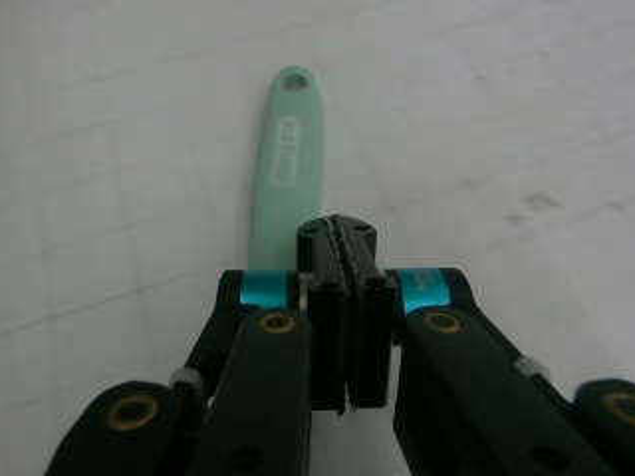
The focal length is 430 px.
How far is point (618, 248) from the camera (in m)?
0.114
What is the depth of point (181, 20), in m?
0.158
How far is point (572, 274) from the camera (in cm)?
11.2
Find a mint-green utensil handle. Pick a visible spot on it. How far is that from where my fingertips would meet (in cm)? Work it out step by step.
Where the fingertips would meet: pixel (321, 262), depth ≈ 11.2 cm
Mint-green utensil handle: pixel (290, 149), depth ≈ 12.6 cm
Ahead = object depth - fingertip depth = 12.6 - 11.2 = 1.4 cm
Right of the fingertips ≈ -0.8 cm
Down from the fingertips ≈ -3.2 cm
Distance = sqrt(ahead^2 + right^2 + down^2) = sqrt(1.4^2 + (-0.8)^2 + (-3.2)^2) = 3.6 cm
